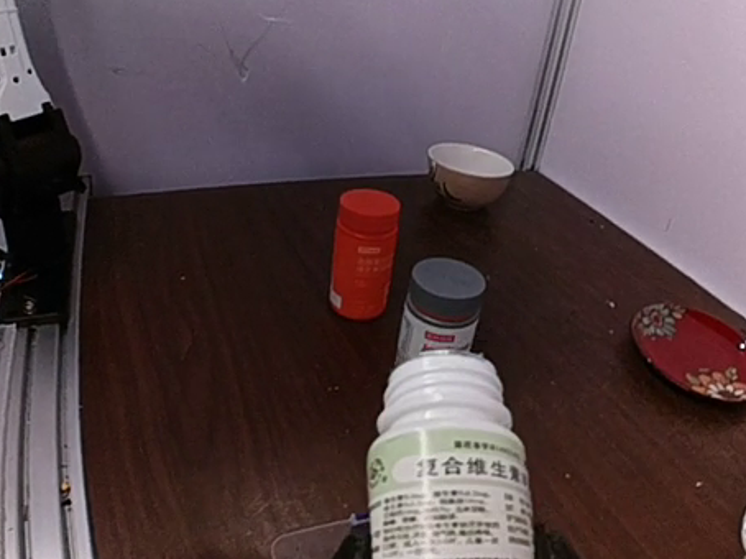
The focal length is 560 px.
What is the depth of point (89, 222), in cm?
54.1
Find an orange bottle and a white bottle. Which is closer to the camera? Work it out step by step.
Orange bottle: at (367, 222), depth: about 44.5 cm
White bottle: at (451, 513), depth: about 7.8 cm
Depths: 7.8 < 44.5
Closer to the camera: white bottle
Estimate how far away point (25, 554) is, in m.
0.230
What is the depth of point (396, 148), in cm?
85.4
